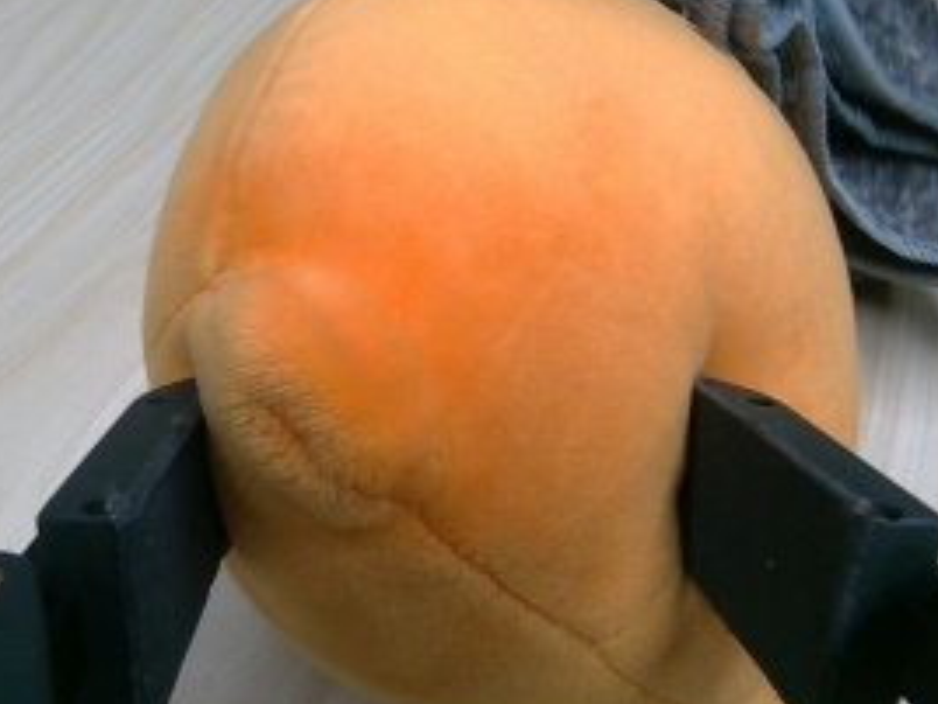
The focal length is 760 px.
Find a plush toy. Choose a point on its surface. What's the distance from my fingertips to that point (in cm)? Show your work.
Where the fingertips would meet: at (446, 429), depth ≈ 11.4 cm
Plush toy: at (498, 229), depth ≈ 8.2 cm
Forward = object depth - fingertip depth = 8.2 - 11.4 = -3.2 cm
Right of the fingertips ≈ 0.3 cm
Down from the fingertips ≈ -2.4 cm
Total distance = sqrt(forward^2 + right^2 + down^2) = sqrt((-3.2)^2 + 0.3^2 + (-2.4)^2) = 4.0 cm
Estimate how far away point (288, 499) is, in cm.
8.4
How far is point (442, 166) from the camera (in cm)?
8.2
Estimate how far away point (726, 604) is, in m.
0.085
